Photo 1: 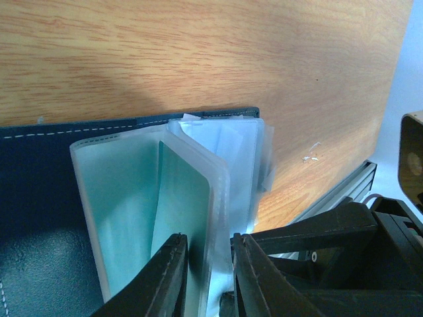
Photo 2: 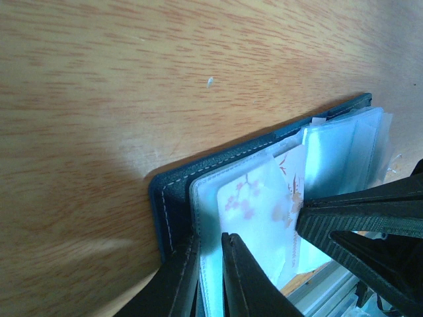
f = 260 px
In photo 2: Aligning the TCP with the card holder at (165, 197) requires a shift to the left.
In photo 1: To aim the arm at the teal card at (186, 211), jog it 0.009 m left and 0.011 m up.
